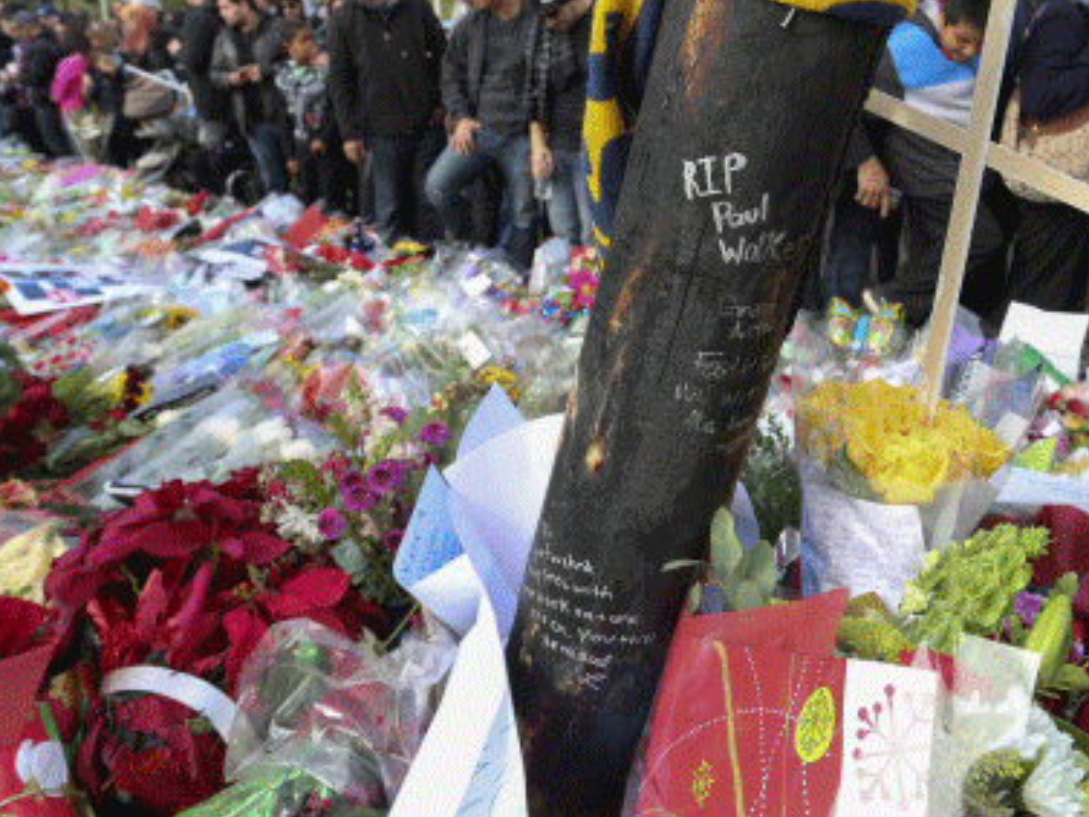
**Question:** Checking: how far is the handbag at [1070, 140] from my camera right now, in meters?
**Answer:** The camera is 3.095 m from the handbag at [1070, 140].

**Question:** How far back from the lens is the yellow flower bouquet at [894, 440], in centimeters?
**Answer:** Somewhere near 143.1 cm.

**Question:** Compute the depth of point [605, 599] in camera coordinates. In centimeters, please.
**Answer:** 122.0 cm.

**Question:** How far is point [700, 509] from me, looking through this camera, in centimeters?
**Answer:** I'd say 120.5 cm.

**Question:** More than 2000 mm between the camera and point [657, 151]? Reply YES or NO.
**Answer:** NO.

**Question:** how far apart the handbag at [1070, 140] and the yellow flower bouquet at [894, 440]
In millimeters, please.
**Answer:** Close to 1973 mm.

